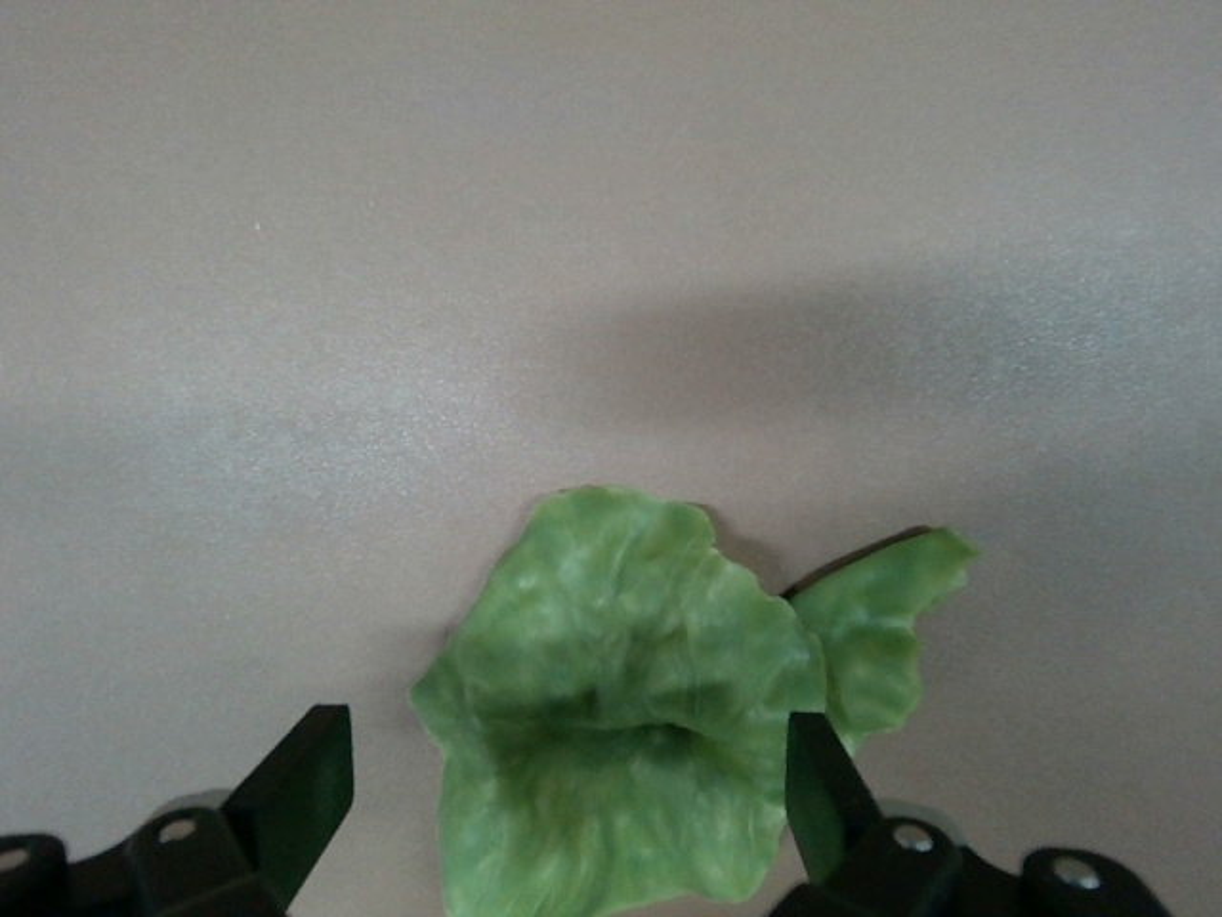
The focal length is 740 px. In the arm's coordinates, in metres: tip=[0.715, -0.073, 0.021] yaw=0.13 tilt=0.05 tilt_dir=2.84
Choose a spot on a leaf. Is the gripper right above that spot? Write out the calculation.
Leaf: at (631, 726)
Going straight down, the gripper lands at: (574, 730)
Gap right in the image ≈ 0.013 m
Gap up in the image ≈ 0.000 m
Image right, in the arm's axes = (cos(yaw), sin(yaw)) = (cos(0.13), sin(0.13)) = (0.992, 0.130)
Image up, in the arm's axes = (-sin(yaw), cos(yaw)) = (-0.130, 0.992)
Move = gap right × image right + gap up × image up = 0.013 × (0.992, 0.130) + 0.000 × (-0.130, 0.992) = (0.013, 0.002) m
Target = tip + move = (0.715, -0.073) + (0.013, 0.002) = (0.728, -0.071) m
Length of the move = √(0.013² + 0.002²) = 0.013 m
Lined up (within 0.02 m)? 0.013 < 0.02, so yes
